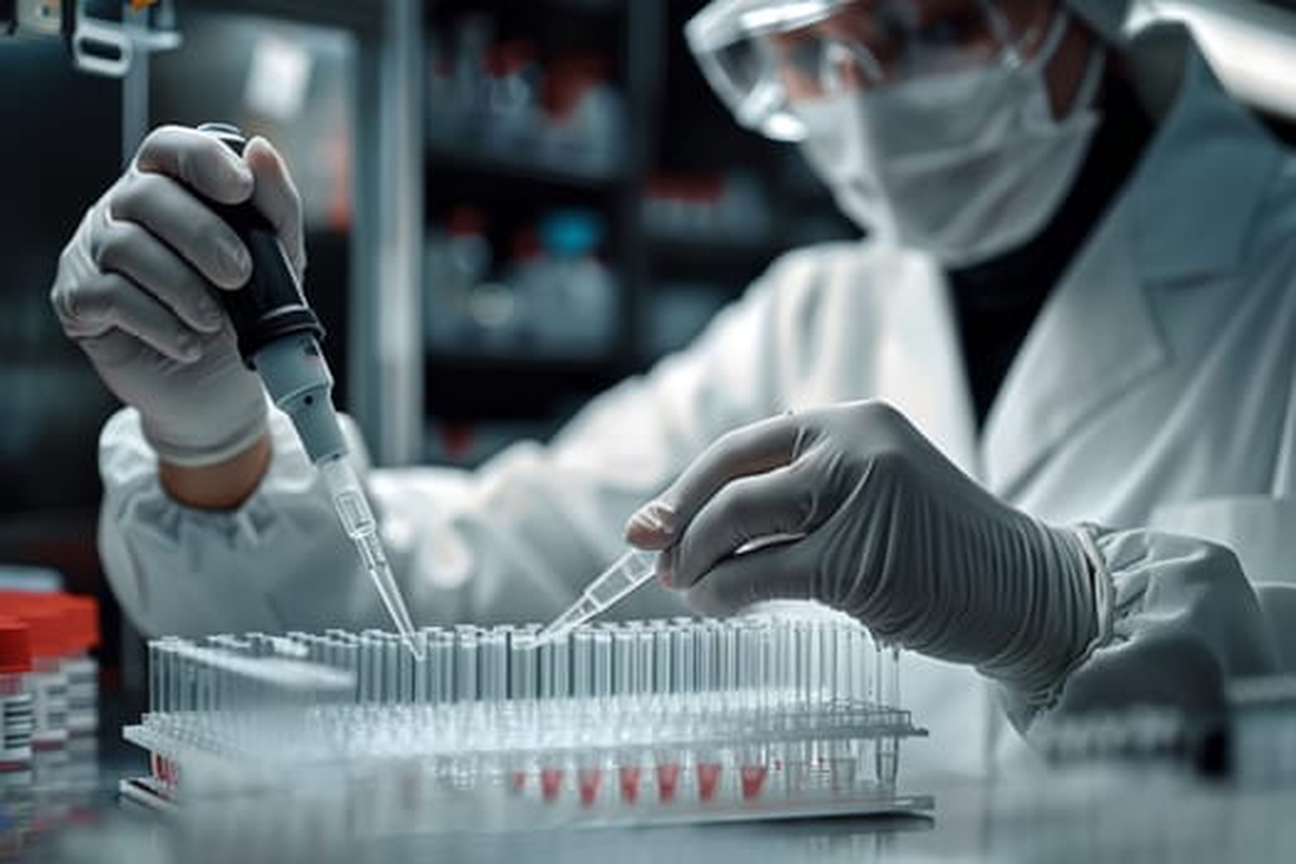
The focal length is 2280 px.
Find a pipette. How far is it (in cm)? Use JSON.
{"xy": [299, 376], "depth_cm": 96.2}
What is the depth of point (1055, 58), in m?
1.367
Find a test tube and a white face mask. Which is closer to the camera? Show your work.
Test tube: pixel (892, 704), depth ≈ 94.3 cm
White face mask: pixel (954, 154), depth ≈ 136.6 cm
Comparison: 94.3 < 136.6
Closer: test tube
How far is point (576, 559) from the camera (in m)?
1.438
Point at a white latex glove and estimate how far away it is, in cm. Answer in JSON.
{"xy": [875, 541], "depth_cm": 97.9}
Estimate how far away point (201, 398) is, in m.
1.119
